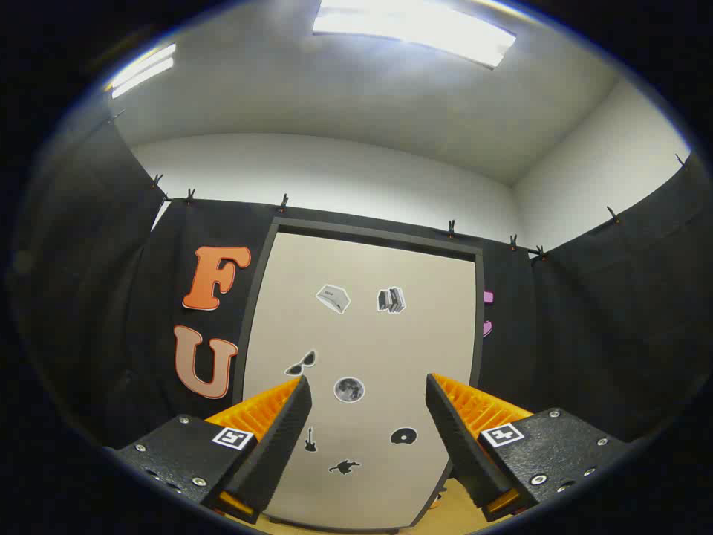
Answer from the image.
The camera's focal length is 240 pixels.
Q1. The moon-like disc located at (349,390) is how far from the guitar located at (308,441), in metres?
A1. Roughly 0.119 metres in a straight line.

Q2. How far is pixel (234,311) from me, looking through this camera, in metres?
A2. It's roughly 0.840 metres from the lens.

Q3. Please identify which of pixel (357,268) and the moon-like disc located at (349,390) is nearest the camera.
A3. The moon-like disc located at (349,390) is in front.

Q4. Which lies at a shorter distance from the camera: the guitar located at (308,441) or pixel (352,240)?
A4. The guitar located at (308,441) is closest.

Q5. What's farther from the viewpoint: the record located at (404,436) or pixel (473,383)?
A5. Pixel (473,383), I'd say.

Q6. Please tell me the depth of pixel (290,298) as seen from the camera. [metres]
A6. Approximately 0.358 metres.

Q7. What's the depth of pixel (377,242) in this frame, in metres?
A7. That's 0.416 metres.

